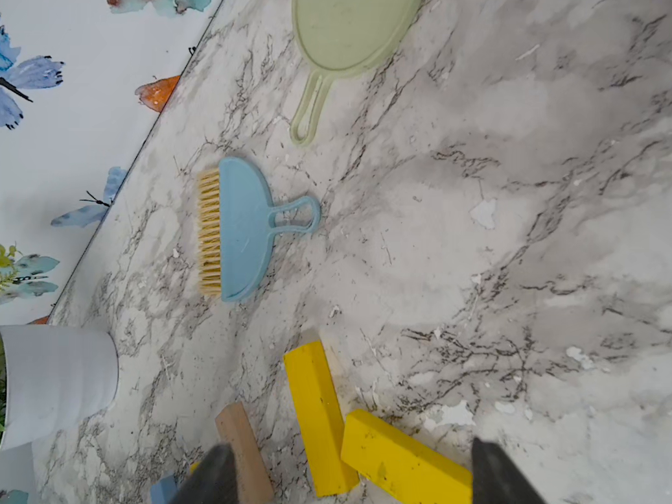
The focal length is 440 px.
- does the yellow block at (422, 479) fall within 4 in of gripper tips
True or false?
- false
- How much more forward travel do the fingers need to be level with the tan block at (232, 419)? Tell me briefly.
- Still 7.6 in.
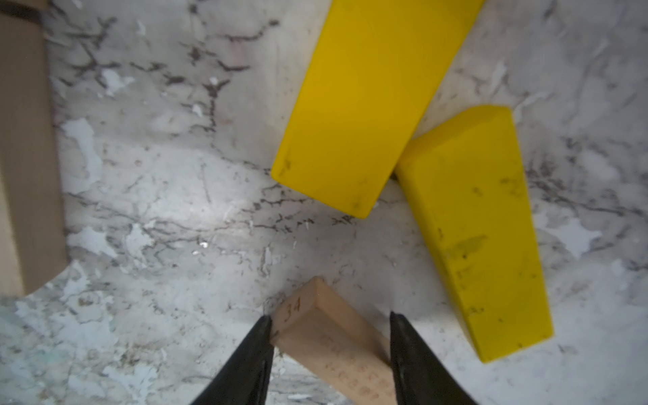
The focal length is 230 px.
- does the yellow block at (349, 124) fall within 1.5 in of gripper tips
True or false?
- false
